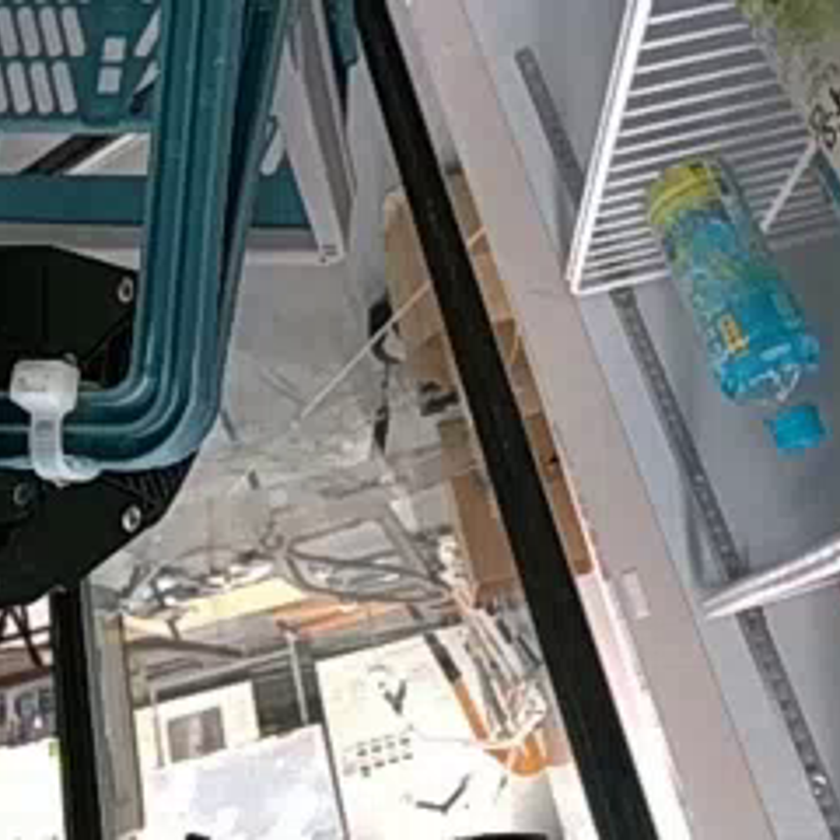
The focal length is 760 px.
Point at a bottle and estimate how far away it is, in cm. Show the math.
Pixel: (761, 341)
Opposite edges: (672, 170), (810, 446)
Apparent size = √((810 - 672)² + (446 - 170)²) = 309 px
True size ≈ 20.1 cm
Depth = focal length × true size / apparent size = 760 × 20.1 / 309 = 49.4 cm
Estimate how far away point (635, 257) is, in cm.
62.3
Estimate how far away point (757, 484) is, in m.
0.60
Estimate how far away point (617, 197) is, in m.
0.54
